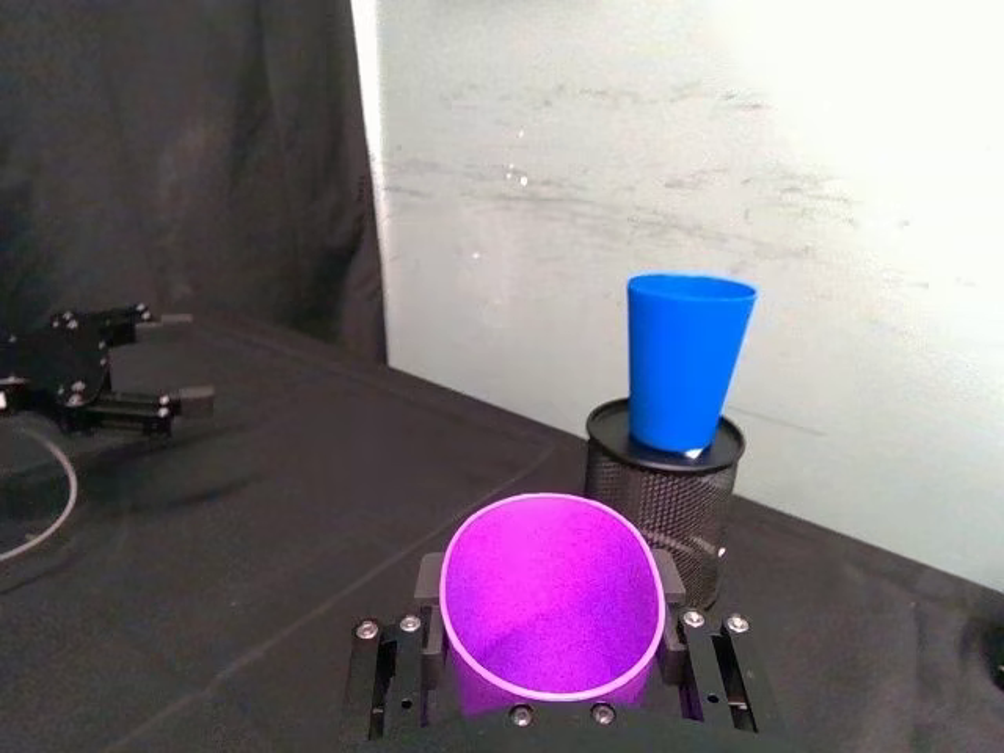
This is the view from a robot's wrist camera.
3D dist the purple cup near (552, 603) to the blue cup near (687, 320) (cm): 16
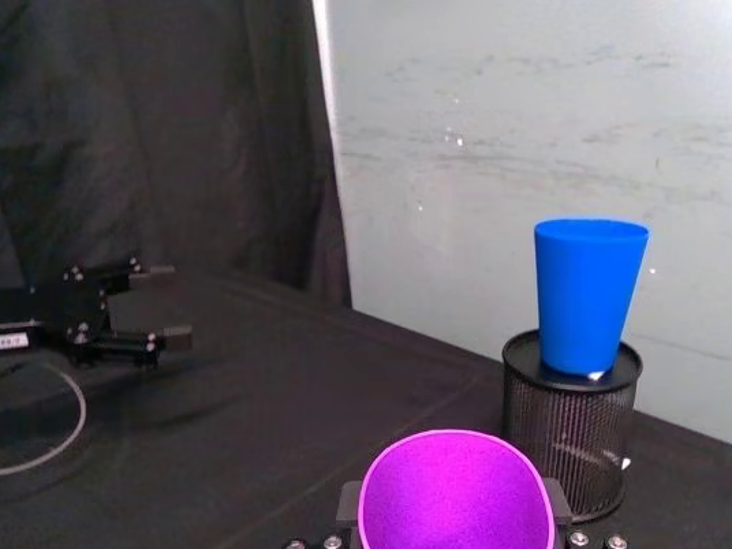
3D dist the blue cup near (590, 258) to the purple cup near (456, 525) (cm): 17
